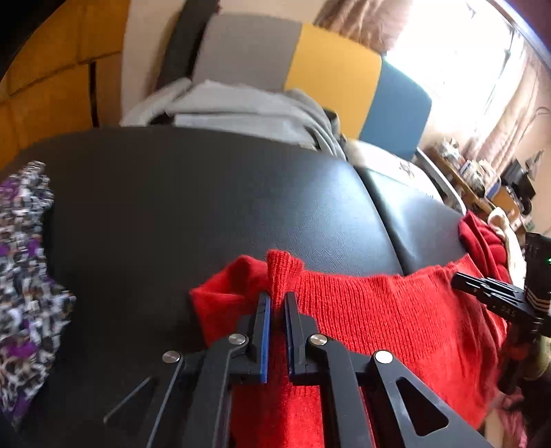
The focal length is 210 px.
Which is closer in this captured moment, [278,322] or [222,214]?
[278,322]

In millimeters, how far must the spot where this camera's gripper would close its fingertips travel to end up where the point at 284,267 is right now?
20

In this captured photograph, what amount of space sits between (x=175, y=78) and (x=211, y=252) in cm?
93.6

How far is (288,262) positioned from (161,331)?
4.46 inches

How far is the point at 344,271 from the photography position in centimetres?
22.3

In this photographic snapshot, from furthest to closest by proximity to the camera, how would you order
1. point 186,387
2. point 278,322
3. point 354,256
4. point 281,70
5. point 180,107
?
point 281,70 → point 180,107 → point 354,256 → point 278,322 → point 186,387

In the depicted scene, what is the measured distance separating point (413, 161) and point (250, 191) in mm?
1105

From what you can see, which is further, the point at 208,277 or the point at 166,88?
the point at 166,88

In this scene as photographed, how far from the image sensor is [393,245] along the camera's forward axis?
0.286 meters

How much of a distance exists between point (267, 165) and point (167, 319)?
0.253 meters

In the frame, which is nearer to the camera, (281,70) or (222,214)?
(222,214)

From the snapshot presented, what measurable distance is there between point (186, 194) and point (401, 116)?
3.428 feet

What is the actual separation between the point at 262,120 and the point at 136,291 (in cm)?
56.2

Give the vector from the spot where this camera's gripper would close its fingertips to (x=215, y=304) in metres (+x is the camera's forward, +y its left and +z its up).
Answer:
(0.010, 0.042, -0.011)

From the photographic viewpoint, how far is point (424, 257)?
0.936ft

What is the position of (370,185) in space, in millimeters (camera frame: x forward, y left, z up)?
(374, -188, 106)

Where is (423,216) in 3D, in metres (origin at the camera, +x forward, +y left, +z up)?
(0.372, -0.320, 0.049)

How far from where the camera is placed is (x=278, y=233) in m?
0.231

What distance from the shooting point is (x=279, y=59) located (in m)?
0.614

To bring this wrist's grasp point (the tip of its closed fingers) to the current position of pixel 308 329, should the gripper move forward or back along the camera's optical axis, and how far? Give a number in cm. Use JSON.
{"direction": "back", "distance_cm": 4.3}

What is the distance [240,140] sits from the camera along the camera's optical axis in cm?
34.3

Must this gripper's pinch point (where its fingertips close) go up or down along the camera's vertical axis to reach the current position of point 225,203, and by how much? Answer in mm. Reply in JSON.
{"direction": "up", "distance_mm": 77}

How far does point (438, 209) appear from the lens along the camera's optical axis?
0.438 metres

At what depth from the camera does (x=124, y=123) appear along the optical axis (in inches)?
14.53

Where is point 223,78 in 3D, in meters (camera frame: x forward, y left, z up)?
(0.661, 0.208, 0.656)

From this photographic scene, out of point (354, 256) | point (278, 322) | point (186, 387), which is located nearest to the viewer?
point (186, 387)

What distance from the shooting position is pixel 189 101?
0.517 meters
